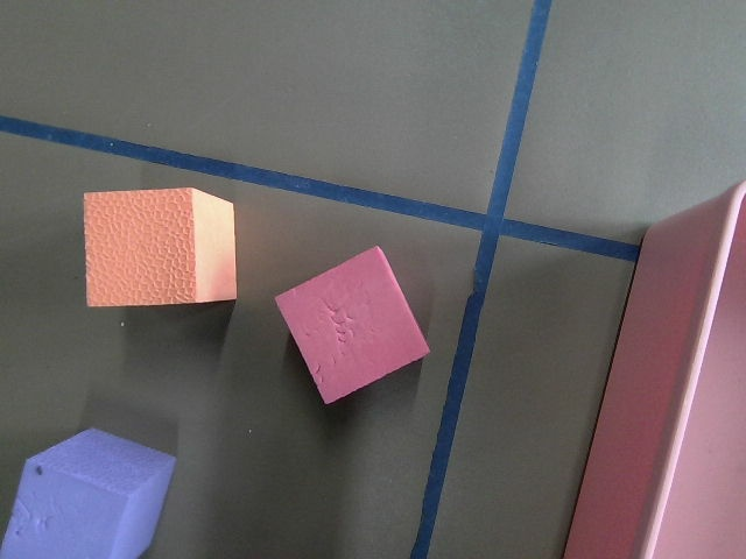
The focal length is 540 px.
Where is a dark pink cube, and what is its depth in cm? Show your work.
Position in the image: (352, 325)
Endpoints: (326, 271), (378, 378)
Size in pixels = √((378 − 326)² + (378 − 271)²) = 119 px
Physical size ≈ 6.0 cm
Distance = focal length × physical size ÷ size in pixels = 540 × 6.0 ÷ 119 = 27.2 cm
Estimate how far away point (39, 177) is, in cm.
34.6
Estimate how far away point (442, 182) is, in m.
0.33
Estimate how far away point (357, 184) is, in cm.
33.0
